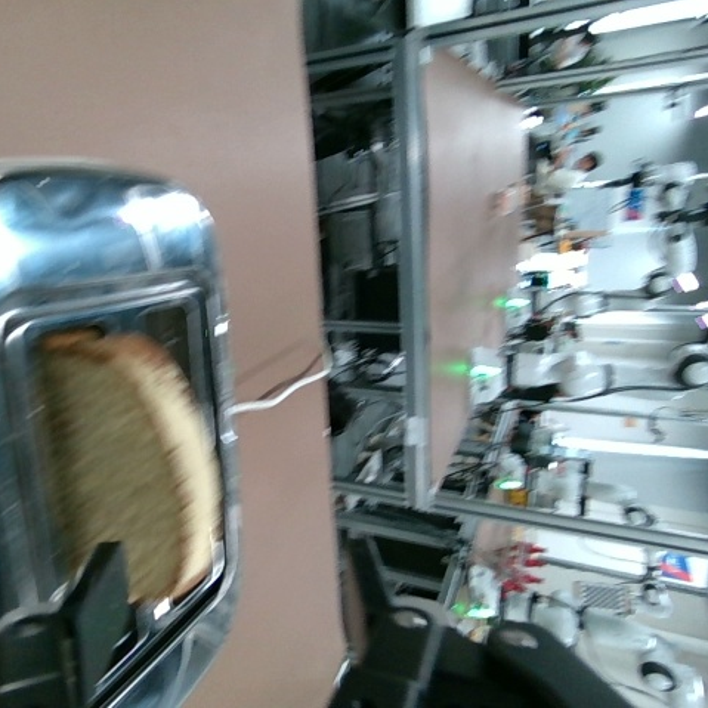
| the bread at 133,482 approach depth from the gripper tips (centimeters) | 3.7 |
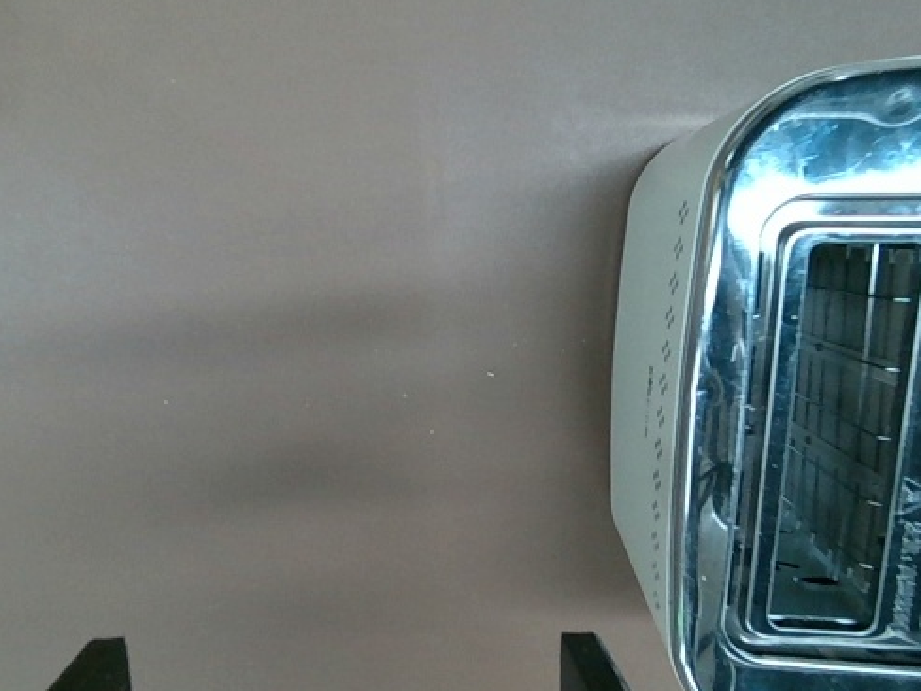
| the toaster at 752,488 approach depth from the gripper tips (centimeters) | 9.4 |
